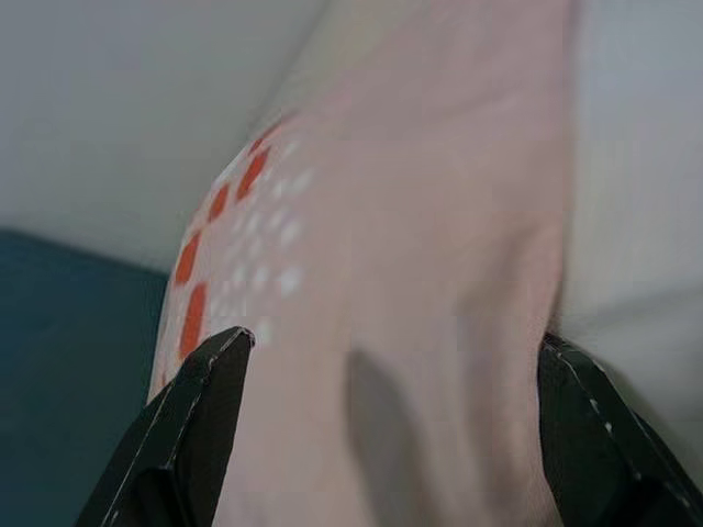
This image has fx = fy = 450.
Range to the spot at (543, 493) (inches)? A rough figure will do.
4 in
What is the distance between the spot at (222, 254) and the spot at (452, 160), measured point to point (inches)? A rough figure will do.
7 in
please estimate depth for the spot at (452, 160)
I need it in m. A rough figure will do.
0.13 m
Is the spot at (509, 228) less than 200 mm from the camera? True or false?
true
